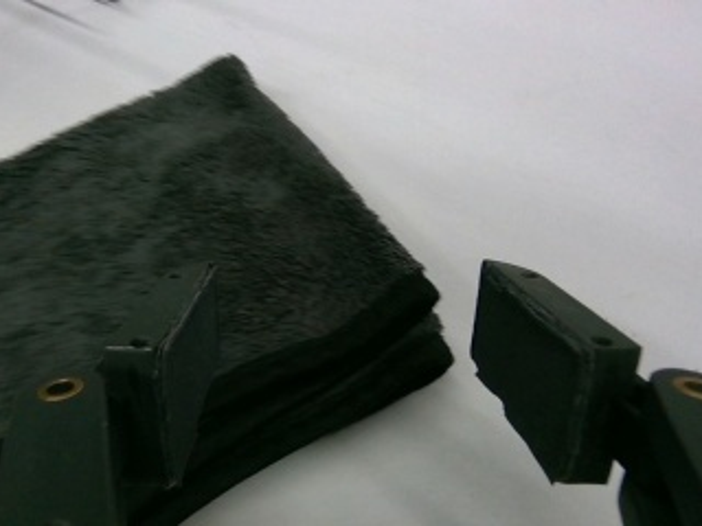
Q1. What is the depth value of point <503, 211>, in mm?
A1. approximately 180 mm

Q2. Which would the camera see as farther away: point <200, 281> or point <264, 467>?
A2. point <264, 467>

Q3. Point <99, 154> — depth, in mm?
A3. approximately 179 mm

